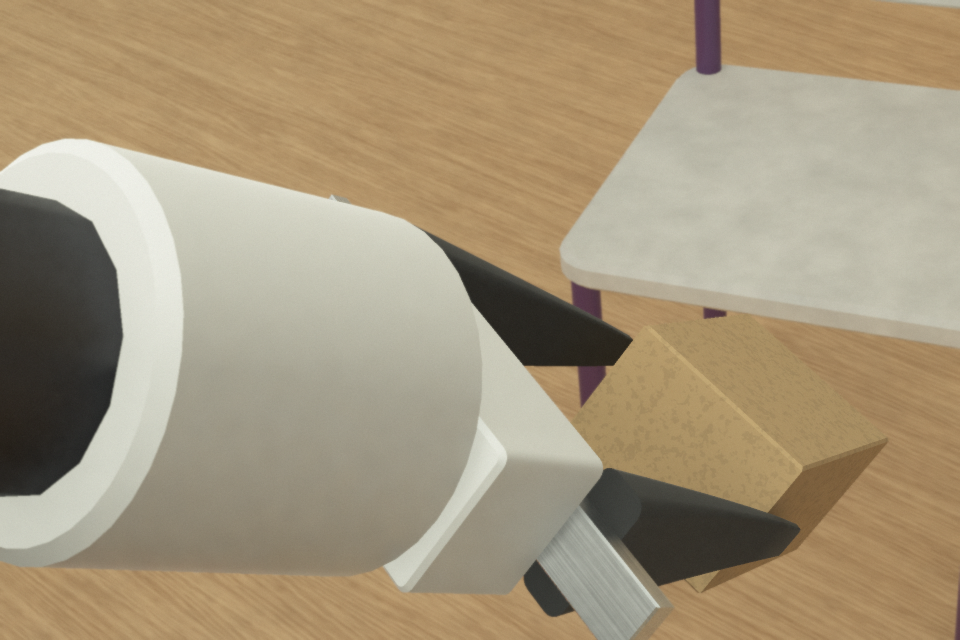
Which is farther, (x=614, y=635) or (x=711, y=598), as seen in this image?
(x=711, y=598)

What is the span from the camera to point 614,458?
1.496 feet

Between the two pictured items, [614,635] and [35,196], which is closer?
[35,196]

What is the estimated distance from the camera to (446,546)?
1.169ft

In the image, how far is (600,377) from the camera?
179.6cm

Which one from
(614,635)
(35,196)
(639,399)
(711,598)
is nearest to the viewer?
(35,196)

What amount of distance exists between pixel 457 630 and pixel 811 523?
4.987 ft

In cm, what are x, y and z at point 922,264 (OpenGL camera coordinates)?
(39.9, 5.0, -165.8)

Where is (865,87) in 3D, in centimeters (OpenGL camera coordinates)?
(40.6, 24.5, -193.7)

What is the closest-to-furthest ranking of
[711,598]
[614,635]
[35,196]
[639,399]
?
[35,196] < [614,635] < [639,399] < [711,598]

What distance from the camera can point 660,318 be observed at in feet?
7.96

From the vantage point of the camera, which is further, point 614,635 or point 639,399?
point 639,399

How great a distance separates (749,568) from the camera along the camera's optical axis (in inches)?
18.59

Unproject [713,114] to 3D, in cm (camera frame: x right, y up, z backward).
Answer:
(24.4, 21.5, -192.0)

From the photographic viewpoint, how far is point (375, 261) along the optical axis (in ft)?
1.11

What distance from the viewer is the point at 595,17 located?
10.437ft

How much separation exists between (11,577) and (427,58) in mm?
1316

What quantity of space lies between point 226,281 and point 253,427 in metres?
0.03

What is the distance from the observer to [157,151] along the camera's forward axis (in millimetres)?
2932

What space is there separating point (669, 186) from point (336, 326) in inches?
59.42

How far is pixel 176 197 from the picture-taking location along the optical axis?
0.31 m

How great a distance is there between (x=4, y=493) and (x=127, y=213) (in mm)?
51

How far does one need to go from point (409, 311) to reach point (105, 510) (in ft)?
0.23
